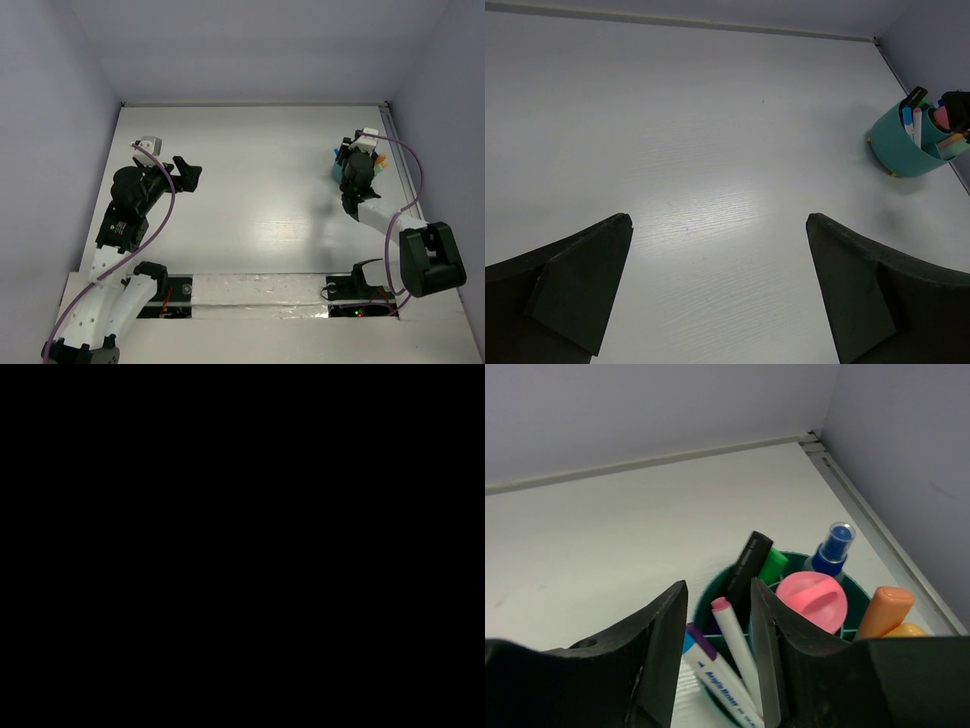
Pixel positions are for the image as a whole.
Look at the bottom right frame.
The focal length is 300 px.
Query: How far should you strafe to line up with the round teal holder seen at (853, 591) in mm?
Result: 111mm to the right.
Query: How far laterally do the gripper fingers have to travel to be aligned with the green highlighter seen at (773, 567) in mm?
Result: 42mm to the right.
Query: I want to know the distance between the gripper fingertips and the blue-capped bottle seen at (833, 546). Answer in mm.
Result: 96mm.
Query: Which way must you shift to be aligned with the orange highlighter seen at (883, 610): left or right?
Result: Right.
